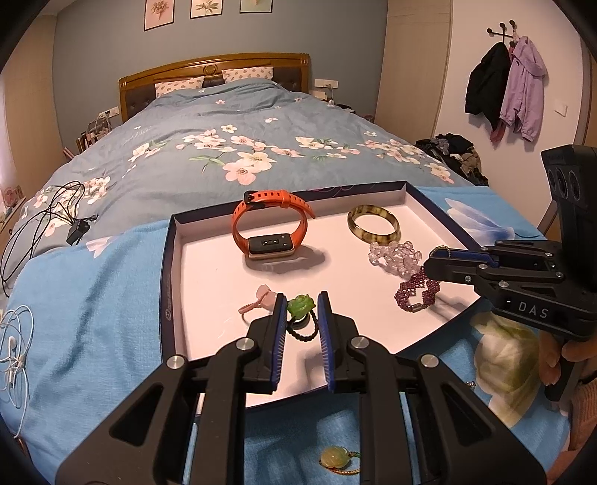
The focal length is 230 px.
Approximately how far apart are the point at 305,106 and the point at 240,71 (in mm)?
781

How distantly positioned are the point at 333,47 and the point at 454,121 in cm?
134.6

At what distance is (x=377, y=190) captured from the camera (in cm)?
28.0

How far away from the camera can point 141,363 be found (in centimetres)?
12.0

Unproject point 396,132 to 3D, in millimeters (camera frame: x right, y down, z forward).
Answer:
(995, -1124, 2052)

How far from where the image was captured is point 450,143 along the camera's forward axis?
1.278m

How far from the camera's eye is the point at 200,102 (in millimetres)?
1283

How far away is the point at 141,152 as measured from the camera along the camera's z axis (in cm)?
57.6

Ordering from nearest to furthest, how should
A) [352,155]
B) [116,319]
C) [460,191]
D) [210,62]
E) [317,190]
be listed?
[116,319], [317,190], [460,191], [352,155], [210,62]

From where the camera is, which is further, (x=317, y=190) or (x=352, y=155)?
(x=352, y=155)

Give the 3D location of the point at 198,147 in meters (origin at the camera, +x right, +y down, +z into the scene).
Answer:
(-0.261, -0.238, 0.510)

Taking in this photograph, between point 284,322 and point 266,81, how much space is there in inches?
76.89

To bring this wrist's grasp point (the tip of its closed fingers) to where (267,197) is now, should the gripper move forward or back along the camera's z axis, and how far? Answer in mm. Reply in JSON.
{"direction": "forward", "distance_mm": 45}

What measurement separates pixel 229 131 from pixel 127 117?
1706mm

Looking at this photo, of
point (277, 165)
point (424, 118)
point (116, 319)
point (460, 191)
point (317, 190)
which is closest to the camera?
point (116, 319)

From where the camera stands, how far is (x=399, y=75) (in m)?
1.702

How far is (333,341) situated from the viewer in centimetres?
7.7

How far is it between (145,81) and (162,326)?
7.473 feet

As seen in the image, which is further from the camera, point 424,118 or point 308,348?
point 424,118

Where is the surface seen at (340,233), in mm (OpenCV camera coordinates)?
(42, -8, 243)

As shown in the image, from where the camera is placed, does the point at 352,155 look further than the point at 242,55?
No

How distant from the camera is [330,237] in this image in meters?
0.237

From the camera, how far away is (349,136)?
847 millimetres

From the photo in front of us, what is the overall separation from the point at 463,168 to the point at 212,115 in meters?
1.541

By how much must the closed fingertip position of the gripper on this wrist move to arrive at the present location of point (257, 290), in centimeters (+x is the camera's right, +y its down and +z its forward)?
(-3.4, 0.5, 4.8)

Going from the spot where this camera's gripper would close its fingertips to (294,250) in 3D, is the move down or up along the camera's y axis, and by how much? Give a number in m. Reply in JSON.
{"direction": "up", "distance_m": 0.026}

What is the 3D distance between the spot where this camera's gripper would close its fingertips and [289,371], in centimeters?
5.2
